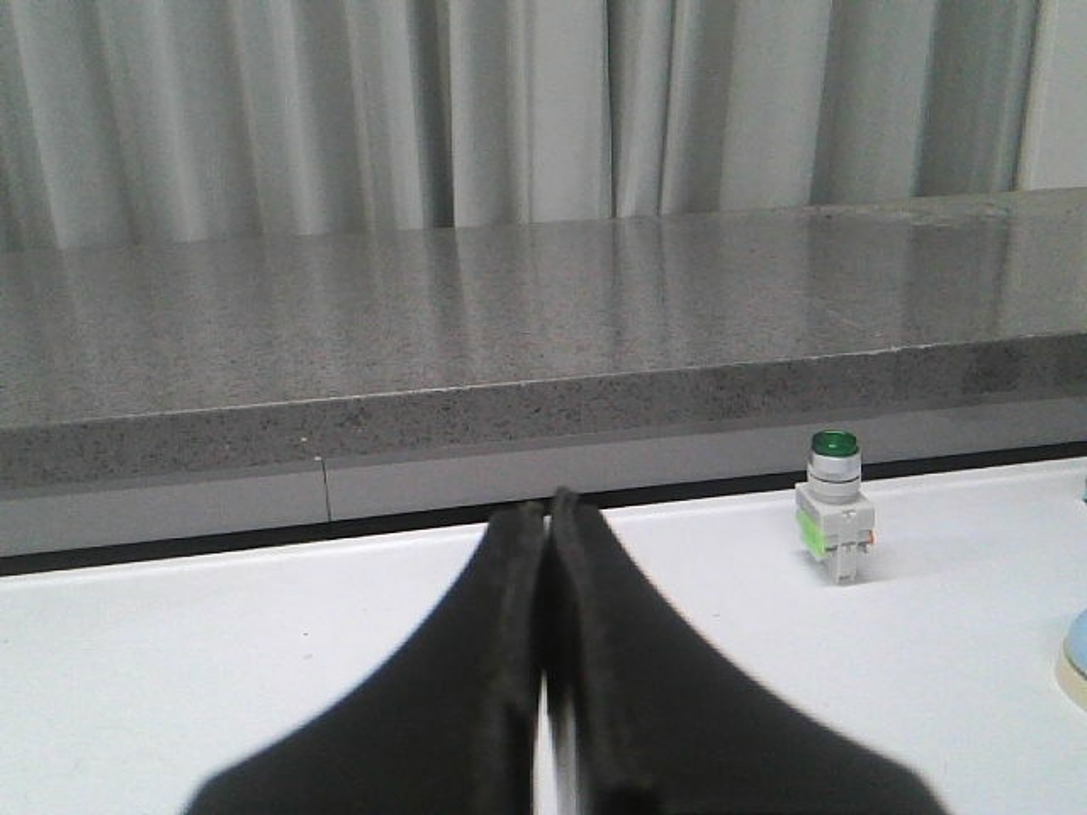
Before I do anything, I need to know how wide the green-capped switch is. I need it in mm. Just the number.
39
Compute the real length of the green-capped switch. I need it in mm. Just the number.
85
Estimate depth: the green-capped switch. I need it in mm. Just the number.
449
